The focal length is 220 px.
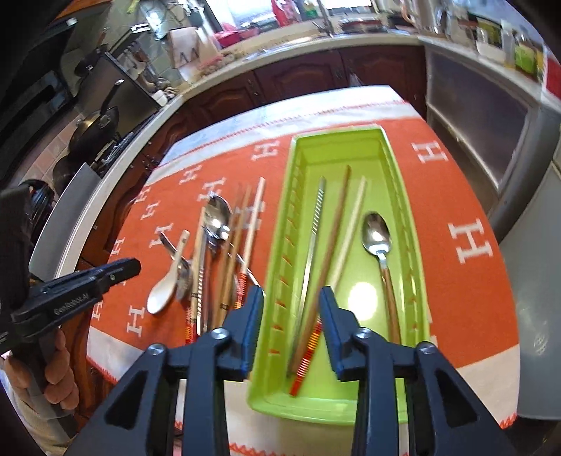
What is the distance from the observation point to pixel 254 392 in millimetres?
122

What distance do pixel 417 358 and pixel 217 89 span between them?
104.8 cm

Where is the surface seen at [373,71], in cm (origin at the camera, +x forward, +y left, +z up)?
(63.6, -35.1, 70.9)

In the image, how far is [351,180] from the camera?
0.25 m

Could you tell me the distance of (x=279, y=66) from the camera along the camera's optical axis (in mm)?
661

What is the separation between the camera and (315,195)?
25.4 centimetres

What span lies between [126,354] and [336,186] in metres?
0.38

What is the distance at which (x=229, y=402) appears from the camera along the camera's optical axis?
156 mm

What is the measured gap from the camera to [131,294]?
0.28 meters

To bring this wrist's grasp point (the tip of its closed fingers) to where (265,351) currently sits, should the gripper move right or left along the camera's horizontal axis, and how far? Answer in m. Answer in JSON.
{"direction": "left", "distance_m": 0.019}

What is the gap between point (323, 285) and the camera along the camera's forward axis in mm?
193

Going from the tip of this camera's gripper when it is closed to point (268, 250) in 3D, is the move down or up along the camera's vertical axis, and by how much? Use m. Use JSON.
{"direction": "up", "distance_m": 0.026}

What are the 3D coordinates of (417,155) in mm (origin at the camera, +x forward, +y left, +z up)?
(244, -177, 119)

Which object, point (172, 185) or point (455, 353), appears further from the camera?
point (172, 185)

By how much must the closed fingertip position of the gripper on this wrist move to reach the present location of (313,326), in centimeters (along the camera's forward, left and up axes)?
(4.6, -1.9, -3.7)

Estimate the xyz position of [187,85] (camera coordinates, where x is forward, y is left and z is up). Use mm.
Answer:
(825, 542, 826)

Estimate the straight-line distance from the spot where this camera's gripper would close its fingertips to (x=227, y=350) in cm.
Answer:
6.4

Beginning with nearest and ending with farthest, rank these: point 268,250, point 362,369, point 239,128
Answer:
1. point 362,369
2. point 268,250
3. point 239,128

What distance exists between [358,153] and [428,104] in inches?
31.13

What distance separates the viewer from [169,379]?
58mm

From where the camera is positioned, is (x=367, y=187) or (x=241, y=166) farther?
(x=241, y=166)

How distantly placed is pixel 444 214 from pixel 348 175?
126mm

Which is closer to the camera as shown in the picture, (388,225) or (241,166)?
(388,225)

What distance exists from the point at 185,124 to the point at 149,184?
0.51 metres

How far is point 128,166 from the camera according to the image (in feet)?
1.62

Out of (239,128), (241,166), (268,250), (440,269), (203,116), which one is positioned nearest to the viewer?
(440,269)

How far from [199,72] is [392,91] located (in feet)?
3.65
